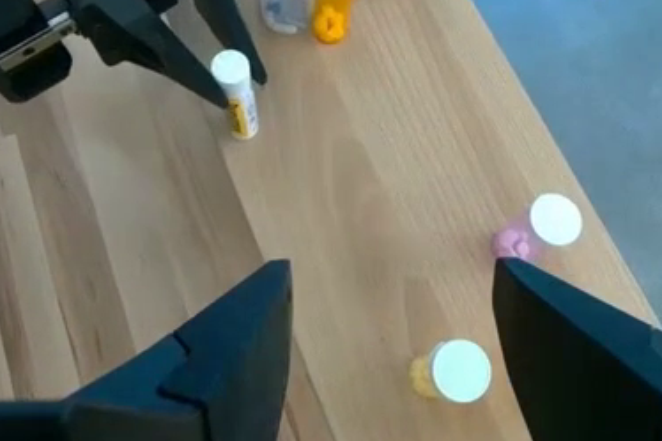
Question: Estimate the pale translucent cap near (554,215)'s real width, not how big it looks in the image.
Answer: 26mm.

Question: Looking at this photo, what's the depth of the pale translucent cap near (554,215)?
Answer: 279mm.

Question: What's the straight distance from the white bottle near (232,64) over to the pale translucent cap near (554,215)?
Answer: 174mm.

